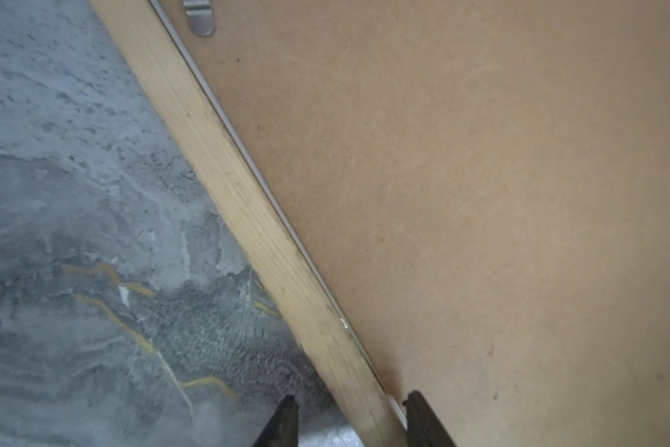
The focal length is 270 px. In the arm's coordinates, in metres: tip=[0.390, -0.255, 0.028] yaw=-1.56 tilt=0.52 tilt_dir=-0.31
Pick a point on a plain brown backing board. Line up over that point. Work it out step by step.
Plain brown backing board: at (501, 157)
Spot straight below the gripper: (348, 411)
Error right in the image ≈ 0.064 m
Error up in the image ≈ 0.087 m
Image right, in the arm's axes = (cos(yaw), sin(yaw)) = (cos(-1.56), sin(-1.56)) = (0.011, -1.000)
Image up, in the arm's axes = (-sin(yaw), cos(yaw)) = (1.000, 0.011)
Move = error right × image right + error up × image up = 0.064 × (0.011, -1.000) + 0.087 × (1.000, 0.011) = (0.088, -0.063) m
Goal = tip + move = (0.390, -0.255) + (0.088, -0.063) = (0.478, -0.318) m
Distance to move = √(0.088² + (-0.063)²) = 0.108 m
Lined up before the move (within 0.02 m)? 0.108 ≥ 0.02, so no
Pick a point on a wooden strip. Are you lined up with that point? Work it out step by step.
Wooden strip: at (129, 17)
Spot straight below the gripper: (348, 411)
Error right in the image ≈ -0.065 m
Error up in the image ≈ 0.114 m
Image right, in the arm's axes = (cos(yaw), sin(yaw)) = (cos(-1.56), sin(-1.56)) = (0.011, -1.000)
Image up, in the arm's axes = (-sin(yaw), cos(yaw)) = (1.000, 0.011)
Move = error right × image right + error up × image up = -0.065 × (0.011, -1.000) + 0.114 × (1.000, 0.011) = (0.113, 0.066) m
Goal = tip + move = (0.390, -0.255) + (0.113, 0.066) = (0.503, -0.189) m
Distance to move = √(0.113² + 0.066²) = 0.131 m
Lined up (within 0.02 m)? 0.131 ≥ 0.02, so no
